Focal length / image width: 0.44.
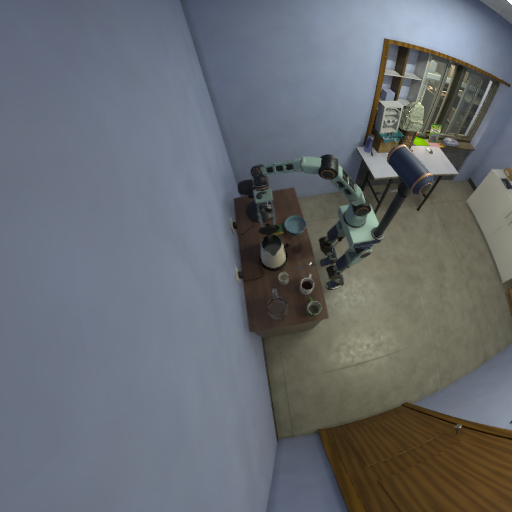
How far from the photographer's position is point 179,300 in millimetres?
476

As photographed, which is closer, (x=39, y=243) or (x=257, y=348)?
(x=39, y=243)

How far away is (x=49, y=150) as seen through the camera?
0.517ft

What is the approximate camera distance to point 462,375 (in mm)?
1507

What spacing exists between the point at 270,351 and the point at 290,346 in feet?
0.635

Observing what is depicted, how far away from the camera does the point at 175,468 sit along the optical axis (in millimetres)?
247

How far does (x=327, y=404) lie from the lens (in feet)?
5.636

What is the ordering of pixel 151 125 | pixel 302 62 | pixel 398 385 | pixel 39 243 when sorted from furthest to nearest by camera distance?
pixel 398 385 > pixel 302 62 > pixel 151 125 > pixel 39 243

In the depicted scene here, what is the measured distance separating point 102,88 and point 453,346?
3.068 m

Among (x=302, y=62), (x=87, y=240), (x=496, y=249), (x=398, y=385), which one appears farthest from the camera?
(x=496, y=249)

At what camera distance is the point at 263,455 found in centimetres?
91.0

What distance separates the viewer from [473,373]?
1415 millimetres

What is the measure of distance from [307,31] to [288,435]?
322.9 centimetres

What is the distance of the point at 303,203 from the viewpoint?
103.31 inches

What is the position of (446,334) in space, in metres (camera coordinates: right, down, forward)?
(2.061, 0.849, 1.746)

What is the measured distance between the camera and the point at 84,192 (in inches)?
8.79

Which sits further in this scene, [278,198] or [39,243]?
[278,198]

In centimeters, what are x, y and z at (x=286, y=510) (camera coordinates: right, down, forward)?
(14.7, 122.9, 58.8)

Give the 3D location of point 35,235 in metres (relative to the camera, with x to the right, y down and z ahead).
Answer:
(-0.212, -0.020, 0.144)

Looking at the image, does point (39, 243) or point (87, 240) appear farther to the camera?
point (87, 240)

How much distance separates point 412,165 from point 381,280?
1.730m

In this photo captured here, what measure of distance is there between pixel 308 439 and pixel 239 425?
1.393 metres

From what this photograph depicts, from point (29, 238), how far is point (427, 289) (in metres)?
2.822
